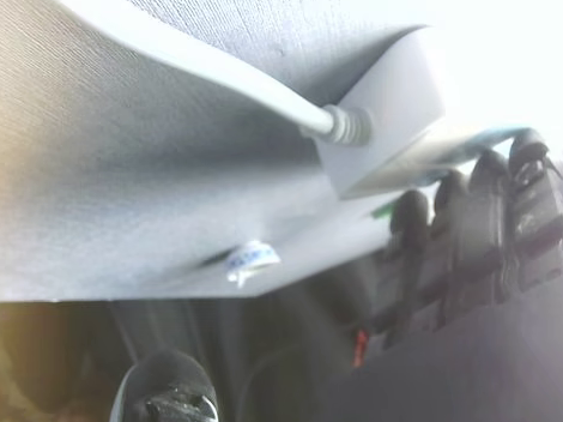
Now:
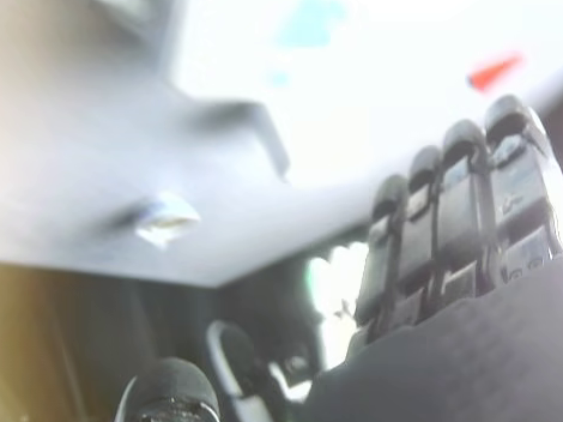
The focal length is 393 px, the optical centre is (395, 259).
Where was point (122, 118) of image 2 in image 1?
[248, 194]
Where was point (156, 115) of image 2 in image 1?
[277, 189]
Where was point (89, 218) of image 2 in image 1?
[182, 263]
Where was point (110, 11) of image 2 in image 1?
[280, 124]
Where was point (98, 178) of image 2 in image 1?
[205, 235]
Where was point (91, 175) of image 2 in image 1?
[201, 234]
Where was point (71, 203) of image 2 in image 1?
[173, 254]
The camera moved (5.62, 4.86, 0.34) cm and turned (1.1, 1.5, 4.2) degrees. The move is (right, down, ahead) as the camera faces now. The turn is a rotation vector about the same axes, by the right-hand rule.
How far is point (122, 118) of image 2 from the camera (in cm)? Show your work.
Same point in image 1: (248, 194)
Lens distortion: small
Corrected for the turn = (248, 194) rotated by (-1.1, -1.5, -4.2) degrees = (232, 212)
Shift in x = 232 - 122 = 110 px
Pixels from centre = 232 - 395 = -163 px
Depth = (focal length * move right - pixels from centre * move ahead) / shift = (393 * 5.62 - (-163) * 0.34) / 110 = (2208.66 - (-55.42)) / 110 = 2264.08 / 110 = 20.6 cm
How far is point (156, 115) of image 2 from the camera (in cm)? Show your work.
Same point in image 1: (277, 189)
Lens distortion: small
Corrected for the turn = (277, 189) rotated by (-1.1, -1.5, -4.2) degrees = (261, 205)
Shift in x = 261 - 156 = 105 px
Pixels from centre = 261 - 395 = -134 px
Depth = (focal length * move right - pixels from centre * move ahead) / shift = (393 * 5.62 - (-134) * 0.34) / 105 = (2208.66 - (-45.56)) / 105 = 2254.22 / 105 = 21.5 cm
